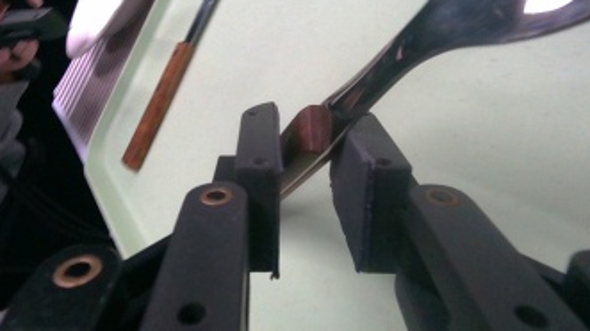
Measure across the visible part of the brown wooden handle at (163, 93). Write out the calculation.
Real span ≈ 9.5 cm
Opposite edges: (129, 166), (187, 44)
Apparent span = √((187 − 129)² + (166 − 44)²) = 135 px
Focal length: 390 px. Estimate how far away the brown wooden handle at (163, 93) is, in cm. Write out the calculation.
Depth = focal length × real span ÷ apparent span = 390 × 9.5 ÷ 135 = 27.4 cm
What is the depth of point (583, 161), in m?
0.098
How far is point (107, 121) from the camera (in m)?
0.345
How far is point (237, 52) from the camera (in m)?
0.234
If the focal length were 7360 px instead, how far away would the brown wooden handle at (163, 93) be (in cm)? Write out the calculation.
Depth = focal length × real span ÷ apparent span = 7360 × 9.5 ÷ 135 = 517.9 cm
